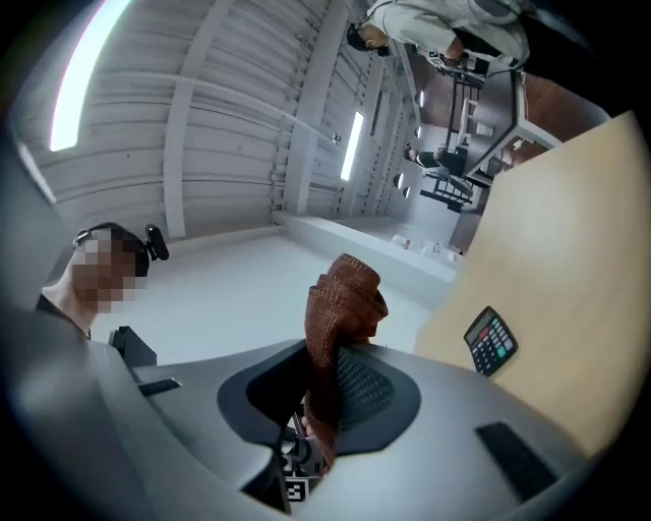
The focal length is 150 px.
Q: Estimate, in the real 3D scene, the distance from pixel [237, 245] to pixel [362, 282]. (in cm)
A: Approximately 166.3 cm.
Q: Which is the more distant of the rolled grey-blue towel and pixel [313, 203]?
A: I don't see the rolled grey-blue towel anywhere in the frame.
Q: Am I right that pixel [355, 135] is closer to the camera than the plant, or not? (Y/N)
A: I don't see any plant in this image.
